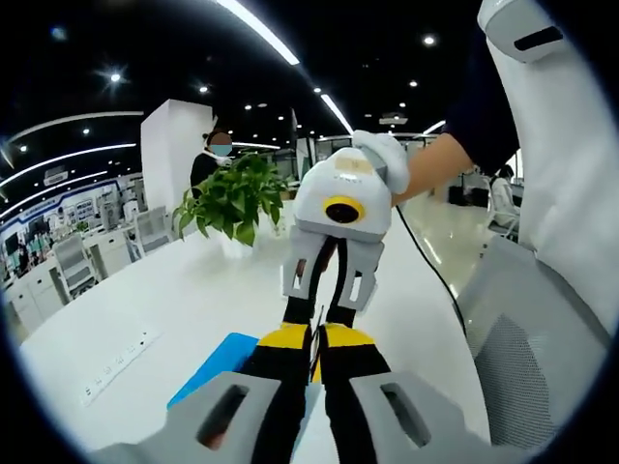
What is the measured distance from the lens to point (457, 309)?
1.017ft

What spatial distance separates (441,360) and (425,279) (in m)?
0.239

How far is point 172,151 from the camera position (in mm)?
2414

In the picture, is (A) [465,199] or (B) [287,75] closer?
(B) [287,75]

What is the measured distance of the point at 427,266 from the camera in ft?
1.587

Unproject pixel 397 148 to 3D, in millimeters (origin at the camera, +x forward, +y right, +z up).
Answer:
(135, 63, 63)

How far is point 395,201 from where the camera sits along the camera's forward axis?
0.228 meters

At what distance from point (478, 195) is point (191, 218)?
598.7 cm

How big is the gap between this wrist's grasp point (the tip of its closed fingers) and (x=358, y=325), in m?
0.250

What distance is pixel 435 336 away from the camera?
26.2cm

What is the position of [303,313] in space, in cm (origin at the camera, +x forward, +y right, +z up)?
(15.2, -0.8, -6.4)

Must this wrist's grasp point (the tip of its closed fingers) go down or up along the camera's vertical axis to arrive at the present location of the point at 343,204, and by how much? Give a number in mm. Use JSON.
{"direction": "up", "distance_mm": 77}

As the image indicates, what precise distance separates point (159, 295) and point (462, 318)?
2.455ft

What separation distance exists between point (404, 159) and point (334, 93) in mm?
4656

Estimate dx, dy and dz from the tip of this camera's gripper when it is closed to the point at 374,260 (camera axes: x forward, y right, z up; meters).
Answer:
(0.052, 0.049, 0.035)

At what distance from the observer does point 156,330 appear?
1.011ft

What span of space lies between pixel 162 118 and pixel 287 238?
3.280 m

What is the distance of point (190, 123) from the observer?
2639mm

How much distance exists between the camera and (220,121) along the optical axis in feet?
12.112

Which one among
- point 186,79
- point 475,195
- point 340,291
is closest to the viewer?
point 340,291

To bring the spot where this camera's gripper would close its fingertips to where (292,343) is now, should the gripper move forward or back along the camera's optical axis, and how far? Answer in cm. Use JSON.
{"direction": "back", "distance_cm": 2.9}

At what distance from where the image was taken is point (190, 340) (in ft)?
0.976

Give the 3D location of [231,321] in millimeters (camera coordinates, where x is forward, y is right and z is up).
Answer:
(360, -165, -179)

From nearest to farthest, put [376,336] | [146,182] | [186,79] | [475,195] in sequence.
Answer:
[376,336] → [186,79] → [146,182] → [475,195]

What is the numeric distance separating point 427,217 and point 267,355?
456.4cm

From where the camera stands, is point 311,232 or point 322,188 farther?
point 311,232

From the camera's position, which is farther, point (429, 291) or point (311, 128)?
point (311, 128)
